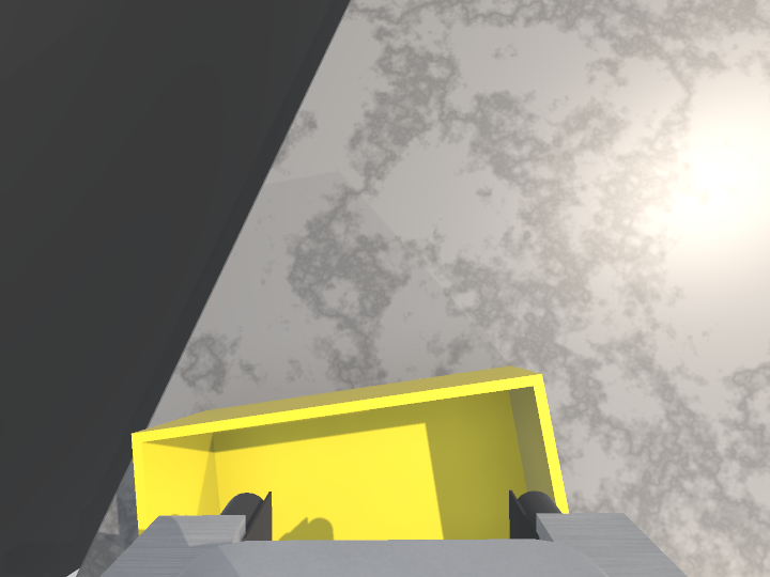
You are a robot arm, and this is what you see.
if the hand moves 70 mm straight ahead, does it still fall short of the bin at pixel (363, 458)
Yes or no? yes
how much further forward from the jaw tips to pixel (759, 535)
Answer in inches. 4.6 in
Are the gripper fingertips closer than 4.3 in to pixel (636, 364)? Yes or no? no
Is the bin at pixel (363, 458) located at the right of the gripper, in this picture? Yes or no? no
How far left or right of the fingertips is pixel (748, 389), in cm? right by 21.4 cm
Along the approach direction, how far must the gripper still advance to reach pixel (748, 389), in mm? 128 mm
